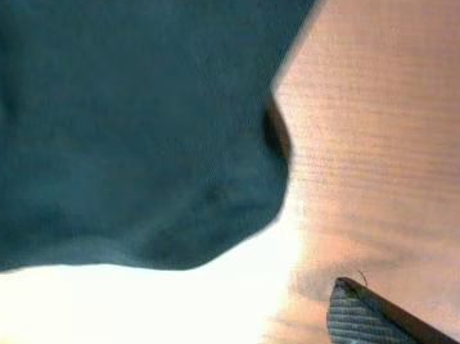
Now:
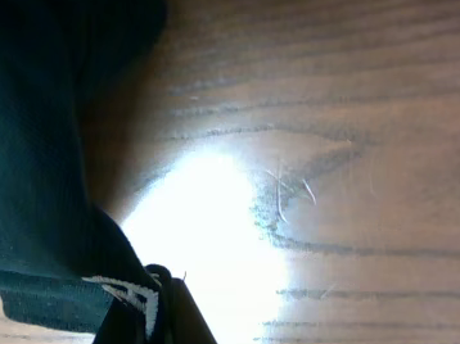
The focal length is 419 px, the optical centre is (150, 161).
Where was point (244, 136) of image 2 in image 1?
[323, 232]
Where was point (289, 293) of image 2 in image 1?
[311, 327]
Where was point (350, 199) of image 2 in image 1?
[379, 286]
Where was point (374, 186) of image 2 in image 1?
[400, 282]
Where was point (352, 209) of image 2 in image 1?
[378, 292]
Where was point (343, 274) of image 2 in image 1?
hidden
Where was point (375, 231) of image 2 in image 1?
hidden
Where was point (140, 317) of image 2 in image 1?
on the gripper
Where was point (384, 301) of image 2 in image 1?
out of view
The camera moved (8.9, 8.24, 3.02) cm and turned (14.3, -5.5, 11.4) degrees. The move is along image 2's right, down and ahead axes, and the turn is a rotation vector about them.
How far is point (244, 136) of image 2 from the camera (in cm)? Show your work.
Match in image 1: (323, 232)
Lens distortion: small
Without the rotation = (323, 232) rotated by (-14.3, 5.5, -11.4) degrees = (409, 307)
Shift in y = 307 - 136 = 171 px
Pixels from centre = 307 - 161 = 146 px
Depth = (focal length * move down - pixels from centre * move ahead) / shift = (419 * 8.24 - 146 * 3.02) / 171 = (3452.56 - 440.92) / 171 = 3011.64 / 171 = 17.6 cm
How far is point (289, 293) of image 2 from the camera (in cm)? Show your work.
Match in image 1: (311, 327)
Lens distortion: small
Without the rotation = (311, 327) rotated by (-14.3, 5.5, -11.4) degrees = (434, 427)
Shift in x = 434 - 289 = 145 px
Pixels from centre = 434 - 150 = 284 px
Depth = (focal length * move right - pixels from centre * move ahead) / shift = (419 * 8.9 - 284 * 3.02) / 145 = (3729.1 - 857.68) / 145 = 2871.42 / 145 = 19.8 cm
